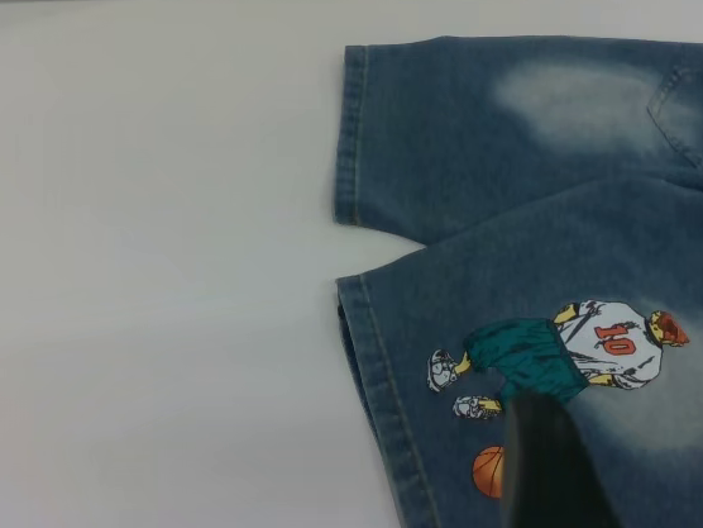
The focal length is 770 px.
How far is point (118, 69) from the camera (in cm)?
62.7
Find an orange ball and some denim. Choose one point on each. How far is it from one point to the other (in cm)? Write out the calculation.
Orange ball: at (488, 466), depth ≈ 44.1 cm
Denim: at (575, 179), depth ≈ 56.0 cm
Difference across the image ≈ 19.6 cm
Depth difference = 56.0 - 44.1 = 11.9 cm
Total distance = √(difference across the image² + depth difference²) = √(19.6² + 11.9²) = 22.9 cm
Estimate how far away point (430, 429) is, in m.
0.456
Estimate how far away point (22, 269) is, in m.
0.512
